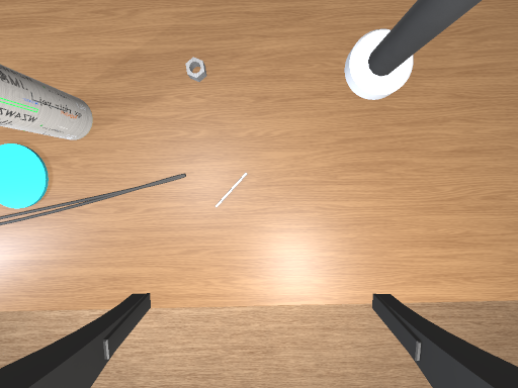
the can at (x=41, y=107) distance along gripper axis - 0.154m
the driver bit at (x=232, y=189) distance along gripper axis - 0.221m
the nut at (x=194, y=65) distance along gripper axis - 0.225m
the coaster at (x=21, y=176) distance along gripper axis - 0.224m
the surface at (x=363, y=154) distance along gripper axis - 0.225m
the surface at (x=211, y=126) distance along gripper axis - 0.228m
